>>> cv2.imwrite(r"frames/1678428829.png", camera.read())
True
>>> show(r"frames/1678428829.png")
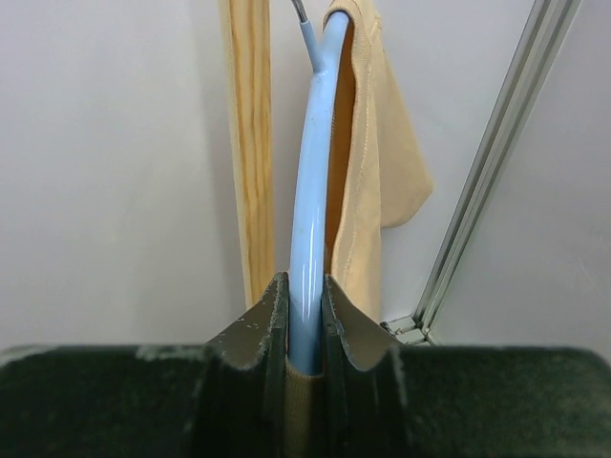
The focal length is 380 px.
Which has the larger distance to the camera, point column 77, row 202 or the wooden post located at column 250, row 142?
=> Point column 77, row 202.
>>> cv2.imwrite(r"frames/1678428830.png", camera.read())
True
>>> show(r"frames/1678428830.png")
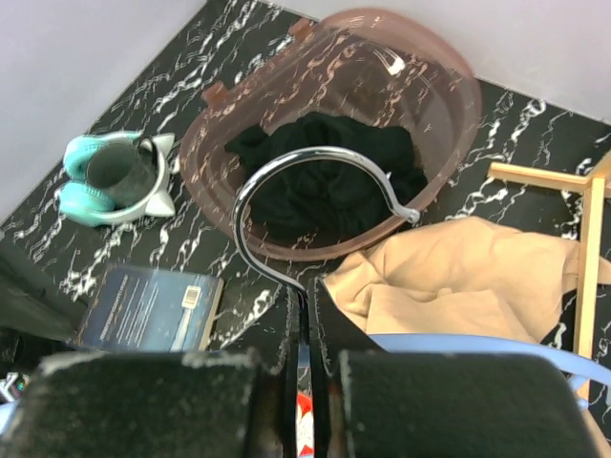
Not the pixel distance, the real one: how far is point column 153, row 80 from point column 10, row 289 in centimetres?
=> 72.8 centimetres.
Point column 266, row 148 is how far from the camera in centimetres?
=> 58.0 centimetres.
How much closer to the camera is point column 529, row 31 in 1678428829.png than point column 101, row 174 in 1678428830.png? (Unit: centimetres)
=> 20.9 centimetres.
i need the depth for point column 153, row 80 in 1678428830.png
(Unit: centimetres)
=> 78.3 centimetres.
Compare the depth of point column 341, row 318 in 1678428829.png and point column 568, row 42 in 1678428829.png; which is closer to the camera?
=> Point column 341, row 318 in 1678428829.png.
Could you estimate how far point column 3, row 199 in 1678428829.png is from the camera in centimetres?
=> 32.0 centimetres.
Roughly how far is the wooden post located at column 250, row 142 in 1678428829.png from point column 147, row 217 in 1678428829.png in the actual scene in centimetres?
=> 19.8 centimetres.
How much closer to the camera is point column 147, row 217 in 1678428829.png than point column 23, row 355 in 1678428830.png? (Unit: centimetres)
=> 15.0 centimetres.
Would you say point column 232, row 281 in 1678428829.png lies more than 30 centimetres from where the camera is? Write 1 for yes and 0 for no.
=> 1
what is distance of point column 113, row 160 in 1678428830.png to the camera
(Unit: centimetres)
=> 62.8 centimetres.
